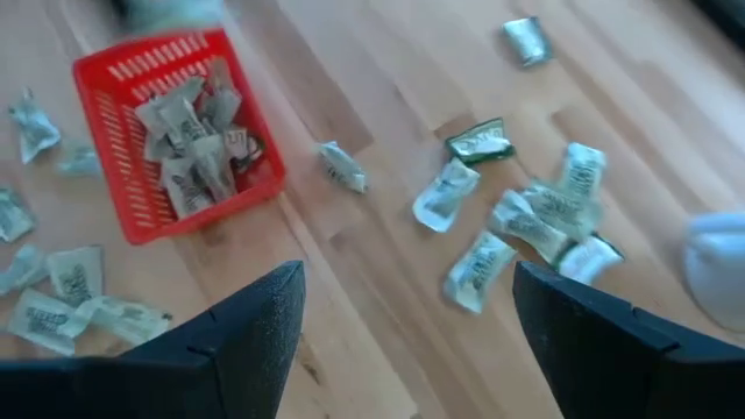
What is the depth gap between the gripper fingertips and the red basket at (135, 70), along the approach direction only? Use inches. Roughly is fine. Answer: 9 in
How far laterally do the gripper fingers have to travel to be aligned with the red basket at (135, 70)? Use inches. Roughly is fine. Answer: Left 8 in
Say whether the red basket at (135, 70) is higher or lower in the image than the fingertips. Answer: Higher
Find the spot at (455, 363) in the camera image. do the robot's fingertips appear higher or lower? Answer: Higher
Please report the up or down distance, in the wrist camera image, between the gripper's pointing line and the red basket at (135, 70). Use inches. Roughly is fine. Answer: Up 2 in
